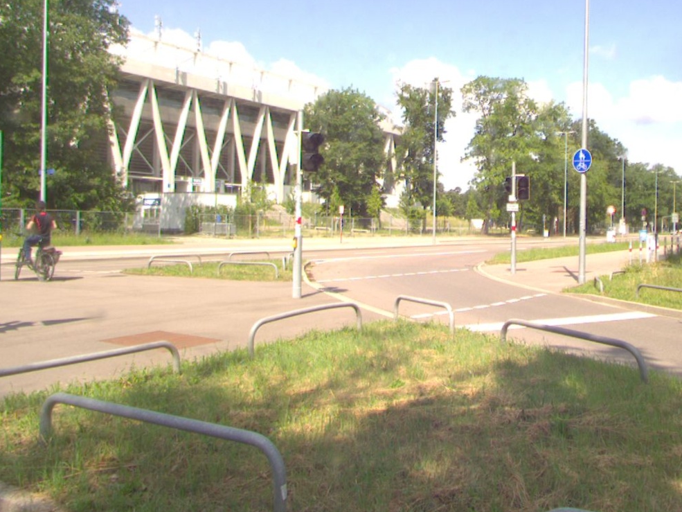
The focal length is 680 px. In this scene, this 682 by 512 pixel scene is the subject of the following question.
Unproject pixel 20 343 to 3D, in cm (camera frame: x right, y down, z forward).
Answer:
(-377, 98, 883)

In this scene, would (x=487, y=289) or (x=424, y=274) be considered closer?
(x=487, y=289)

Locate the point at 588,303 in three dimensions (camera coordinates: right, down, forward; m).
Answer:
(5.09, 0.94, 13.46)

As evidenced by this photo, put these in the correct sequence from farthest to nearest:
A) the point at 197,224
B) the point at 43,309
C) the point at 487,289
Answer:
the point at 197,224, the point at 487,289, the point at 43,309

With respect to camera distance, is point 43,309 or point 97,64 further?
point 97,64

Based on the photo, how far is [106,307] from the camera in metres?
11.7

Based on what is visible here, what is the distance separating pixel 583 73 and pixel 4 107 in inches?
1607

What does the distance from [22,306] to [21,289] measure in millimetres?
3084

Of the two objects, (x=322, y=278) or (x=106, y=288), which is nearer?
(x=106, y=288)

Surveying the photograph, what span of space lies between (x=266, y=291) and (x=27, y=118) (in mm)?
39529

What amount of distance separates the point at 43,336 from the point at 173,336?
1557mm

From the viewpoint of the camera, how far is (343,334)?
8.41 meters

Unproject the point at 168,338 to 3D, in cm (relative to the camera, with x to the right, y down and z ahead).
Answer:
(-211, 98, 900)

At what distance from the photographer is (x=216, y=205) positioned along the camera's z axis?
66.3m

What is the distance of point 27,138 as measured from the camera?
4581cm

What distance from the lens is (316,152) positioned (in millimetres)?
13084

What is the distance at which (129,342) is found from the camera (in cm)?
872

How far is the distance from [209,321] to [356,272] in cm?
1157

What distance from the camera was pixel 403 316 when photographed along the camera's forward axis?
10.2 m

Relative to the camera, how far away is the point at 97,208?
49.2 metres

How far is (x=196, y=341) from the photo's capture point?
28.9 feet

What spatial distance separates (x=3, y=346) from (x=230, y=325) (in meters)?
2.68

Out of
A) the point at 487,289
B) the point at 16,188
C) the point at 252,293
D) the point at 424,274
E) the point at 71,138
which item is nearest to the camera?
the point at 252,293
